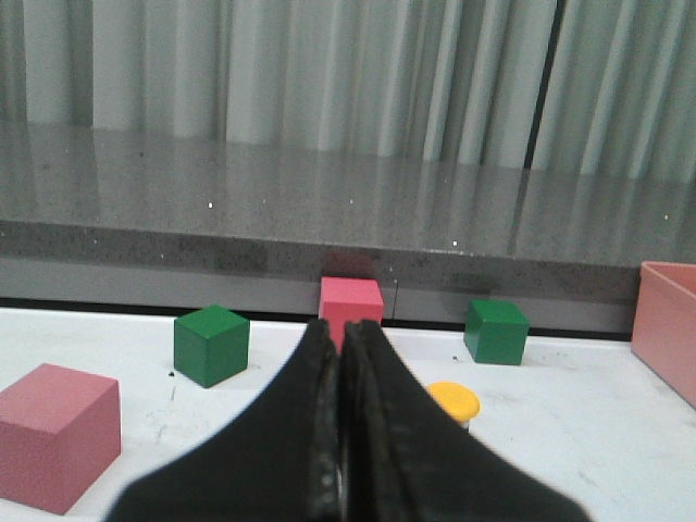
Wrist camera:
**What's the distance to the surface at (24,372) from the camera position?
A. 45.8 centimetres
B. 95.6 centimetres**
A

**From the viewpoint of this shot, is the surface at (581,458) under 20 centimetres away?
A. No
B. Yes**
A

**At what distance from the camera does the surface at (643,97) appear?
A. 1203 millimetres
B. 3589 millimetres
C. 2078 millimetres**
A

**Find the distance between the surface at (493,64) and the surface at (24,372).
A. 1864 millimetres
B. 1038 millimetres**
B

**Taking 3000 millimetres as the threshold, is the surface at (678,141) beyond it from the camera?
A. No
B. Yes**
A

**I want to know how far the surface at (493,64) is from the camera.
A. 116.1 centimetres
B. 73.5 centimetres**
A

